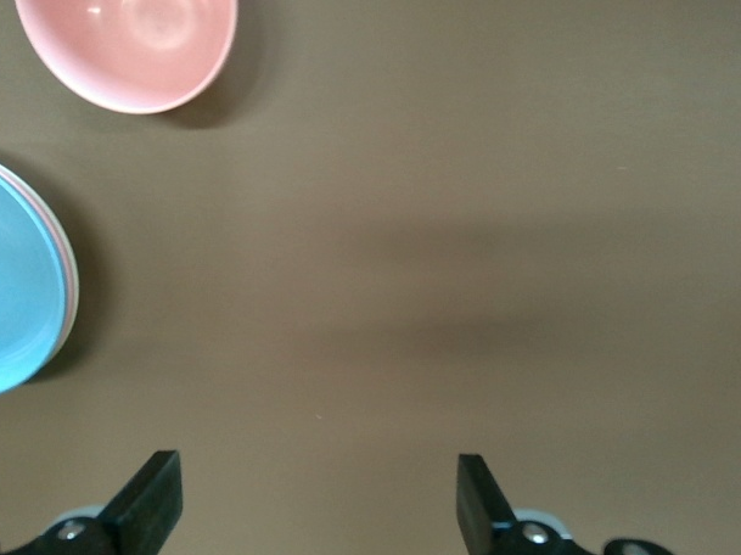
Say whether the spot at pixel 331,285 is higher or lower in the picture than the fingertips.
higher

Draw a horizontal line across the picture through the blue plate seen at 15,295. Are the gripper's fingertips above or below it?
below

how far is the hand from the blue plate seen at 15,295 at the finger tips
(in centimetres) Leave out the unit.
34.4

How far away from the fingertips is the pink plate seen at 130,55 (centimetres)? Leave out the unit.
33.2

